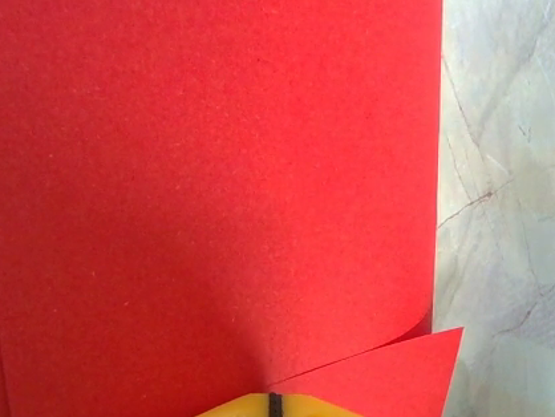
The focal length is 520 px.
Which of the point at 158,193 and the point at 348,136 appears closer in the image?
the point at 158,193

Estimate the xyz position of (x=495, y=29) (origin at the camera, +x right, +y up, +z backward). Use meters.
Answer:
(0.055, 0.045, -0.132)

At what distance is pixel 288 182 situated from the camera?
3.50 inches

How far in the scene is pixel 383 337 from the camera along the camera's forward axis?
4.40 inches

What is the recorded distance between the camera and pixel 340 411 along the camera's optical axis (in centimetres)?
8.0

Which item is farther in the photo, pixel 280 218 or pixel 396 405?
pixel 396 405

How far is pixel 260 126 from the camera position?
3.29 inches

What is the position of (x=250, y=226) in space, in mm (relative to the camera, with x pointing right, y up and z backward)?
(-4, -3, -85)

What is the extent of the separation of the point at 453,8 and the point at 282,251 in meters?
0.070

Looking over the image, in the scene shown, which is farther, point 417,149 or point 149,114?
point 417,149

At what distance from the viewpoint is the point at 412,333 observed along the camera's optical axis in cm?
11.9

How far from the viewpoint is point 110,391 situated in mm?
73

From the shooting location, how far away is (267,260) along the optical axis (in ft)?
0.289

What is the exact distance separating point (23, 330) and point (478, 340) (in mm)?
125

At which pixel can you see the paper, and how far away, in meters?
[186, 144], 0.075 meters

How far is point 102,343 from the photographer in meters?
0.071

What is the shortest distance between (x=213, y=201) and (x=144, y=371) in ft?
0.089

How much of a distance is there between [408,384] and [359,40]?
0.077 meters
